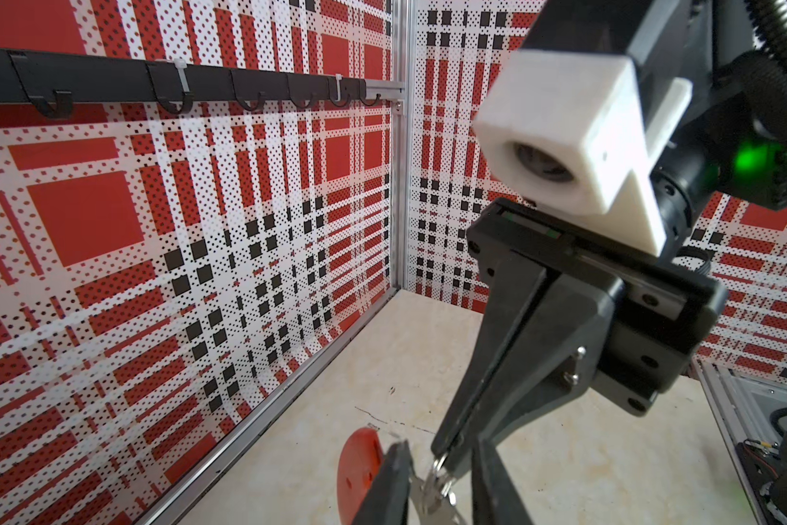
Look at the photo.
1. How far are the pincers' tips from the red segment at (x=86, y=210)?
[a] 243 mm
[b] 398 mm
b
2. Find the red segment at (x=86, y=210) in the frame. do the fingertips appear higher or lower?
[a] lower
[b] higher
a
